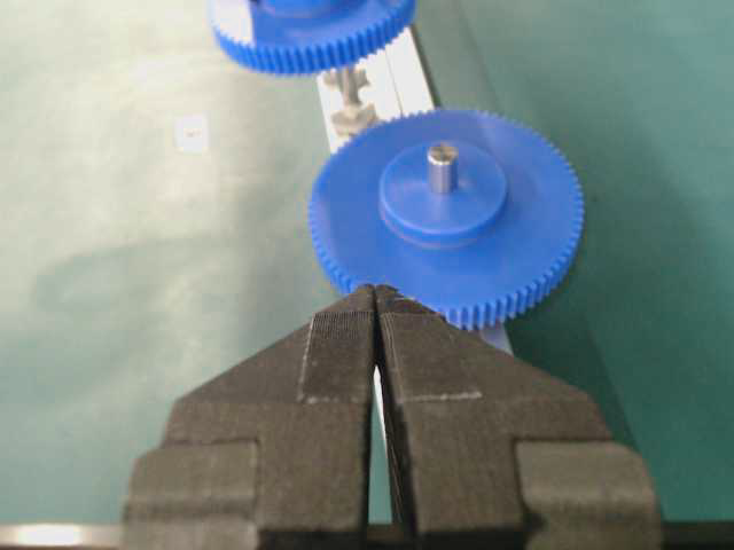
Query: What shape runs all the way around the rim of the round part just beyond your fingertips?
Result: Its rim is lined with small, evenly spaced teeth.
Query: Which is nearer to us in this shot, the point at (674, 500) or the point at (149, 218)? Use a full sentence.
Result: Comparing how far the point at (674, 500) and the point at (149, 218) are from the camera, the nearer is the point at (674, 500).
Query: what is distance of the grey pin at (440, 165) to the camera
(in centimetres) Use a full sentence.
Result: The distance from the camera to the grey pin at (440, 165) is 29.9 centimeters.
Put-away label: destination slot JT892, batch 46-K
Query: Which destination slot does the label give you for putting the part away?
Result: Slot JT892
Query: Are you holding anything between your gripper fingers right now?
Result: No, your fingers are closed together with nothing held between them.
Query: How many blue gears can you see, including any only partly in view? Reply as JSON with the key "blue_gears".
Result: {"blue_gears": 2}
